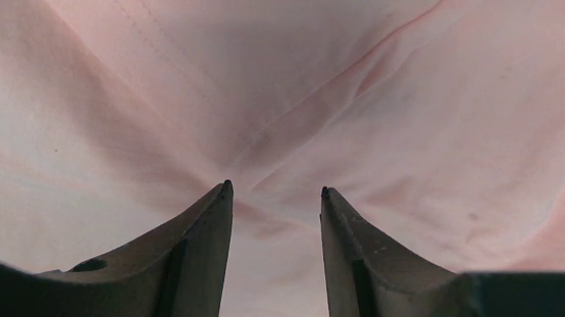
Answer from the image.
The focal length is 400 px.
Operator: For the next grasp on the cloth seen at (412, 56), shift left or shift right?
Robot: Right.
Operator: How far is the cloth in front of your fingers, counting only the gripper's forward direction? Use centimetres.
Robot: 5.8 centimeters.
